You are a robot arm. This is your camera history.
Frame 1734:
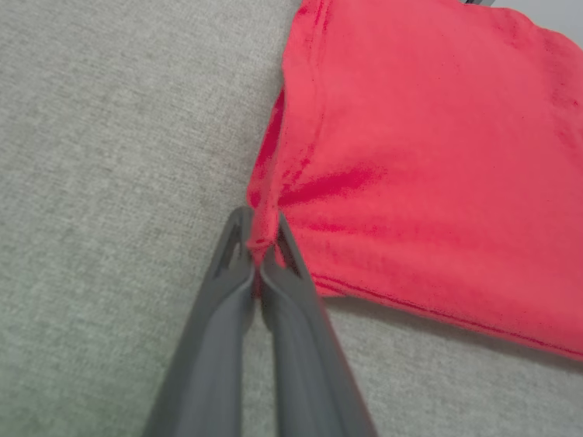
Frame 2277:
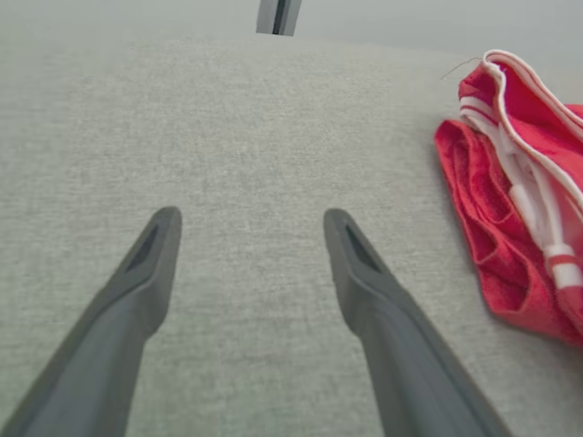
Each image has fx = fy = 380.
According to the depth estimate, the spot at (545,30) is 0.759 m from the camera.
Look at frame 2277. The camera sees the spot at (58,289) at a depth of 0.124 m.
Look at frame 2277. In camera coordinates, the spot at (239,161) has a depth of 0.187 m.
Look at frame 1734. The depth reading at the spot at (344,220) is 0.134 m.
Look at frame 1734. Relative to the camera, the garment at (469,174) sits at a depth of 0.175 m.
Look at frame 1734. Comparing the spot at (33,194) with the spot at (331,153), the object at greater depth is the spot at (331,153).
